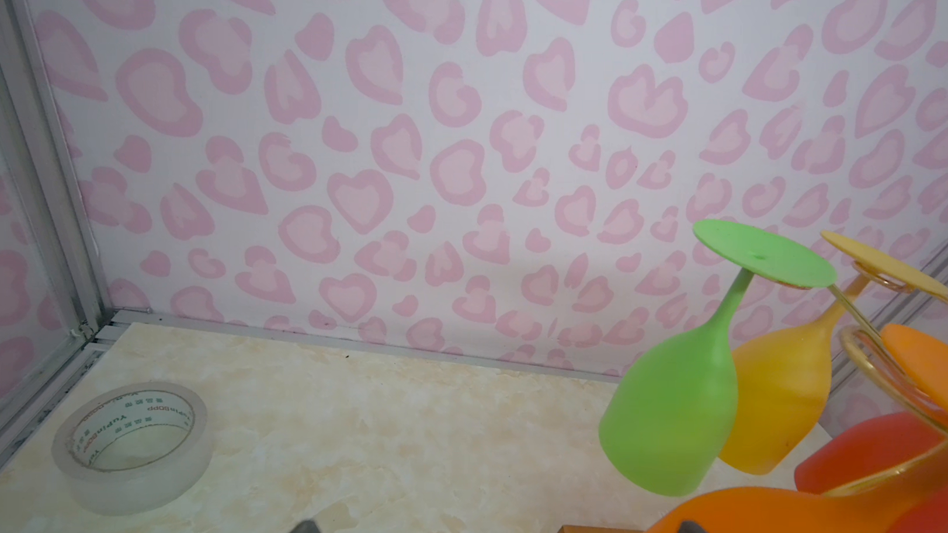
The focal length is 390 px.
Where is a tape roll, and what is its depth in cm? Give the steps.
Pixel: (132, 445)
Edge pixels: (115, 390), (154, 508)
Size in pixels = sqrt((154 - 115)^2 + (508 - 390)^2) = 124 px
True size ≈ 10.7 cm
Depth = focal length * true size / size in pixels = 390 * 10.7 / 124 = 33.7 cm
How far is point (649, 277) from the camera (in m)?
0.59
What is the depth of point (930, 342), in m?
0.14
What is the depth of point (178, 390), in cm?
37.1
